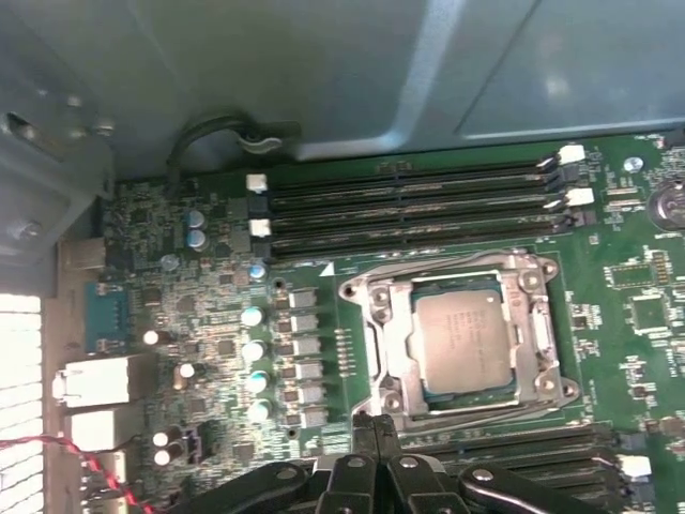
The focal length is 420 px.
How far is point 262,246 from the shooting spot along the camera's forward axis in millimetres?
180

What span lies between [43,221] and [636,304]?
0.246m

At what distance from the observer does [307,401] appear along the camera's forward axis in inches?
7.17

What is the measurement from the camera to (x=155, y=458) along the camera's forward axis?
17.3cm

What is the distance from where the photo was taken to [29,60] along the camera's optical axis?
112mm

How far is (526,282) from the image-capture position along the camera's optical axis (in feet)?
0.629

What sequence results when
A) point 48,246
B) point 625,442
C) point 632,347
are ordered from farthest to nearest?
1. point 632,347
2. point 625,442
3. point 48,246

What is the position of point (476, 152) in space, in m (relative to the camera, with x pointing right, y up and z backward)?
(0.065, 0.054, -0.206)

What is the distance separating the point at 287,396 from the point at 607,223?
173 millimetres

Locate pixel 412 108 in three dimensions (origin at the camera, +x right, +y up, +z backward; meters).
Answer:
(0.028, 0.062, -0.170)

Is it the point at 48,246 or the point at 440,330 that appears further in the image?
the point at 440,330

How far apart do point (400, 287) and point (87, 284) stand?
13.8cm

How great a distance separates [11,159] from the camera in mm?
115

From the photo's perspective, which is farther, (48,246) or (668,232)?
(668,232)

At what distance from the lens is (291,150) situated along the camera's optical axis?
0.199 m

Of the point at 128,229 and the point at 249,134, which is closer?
the point at 249,134

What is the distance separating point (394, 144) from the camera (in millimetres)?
201

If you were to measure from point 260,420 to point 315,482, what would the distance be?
0.084m

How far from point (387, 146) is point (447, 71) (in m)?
0.062

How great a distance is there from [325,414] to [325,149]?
0.122 m

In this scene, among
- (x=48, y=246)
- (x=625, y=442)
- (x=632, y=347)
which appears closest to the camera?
(x=48, y=246)

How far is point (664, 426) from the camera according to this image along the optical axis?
19.0 centimetres

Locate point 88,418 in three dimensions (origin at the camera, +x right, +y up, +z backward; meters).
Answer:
(-0.097, -0.059, -0.159)
